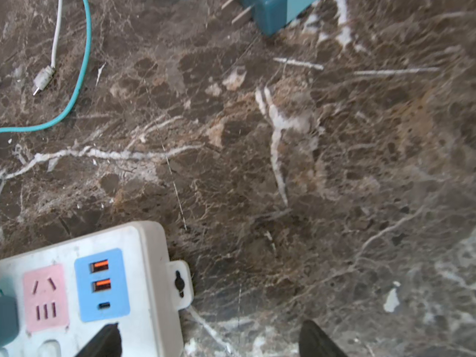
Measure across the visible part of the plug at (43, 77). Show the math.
True size ≈ 2.6 cm
Opposite edges: (33, 93), (51, 66)
Size in pixels = √((51 - 33)² + (93 - 66)²) = 32 px
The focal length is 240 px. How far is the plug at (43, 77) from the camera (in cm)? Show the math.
Distance from the camera = focal length · true size / size in pixels = 240 · 2.6 / 32 = 19.5 cm
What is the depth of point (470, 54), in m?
0.124
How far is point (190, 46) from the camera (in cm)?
17.2
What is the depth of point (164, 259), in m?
0.150
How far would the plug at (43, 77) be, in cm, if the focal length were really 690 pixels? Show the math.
Distance from the camera = focal length · true size / size in pixels = 690 · 2.6 / 32 = 56.1 cm
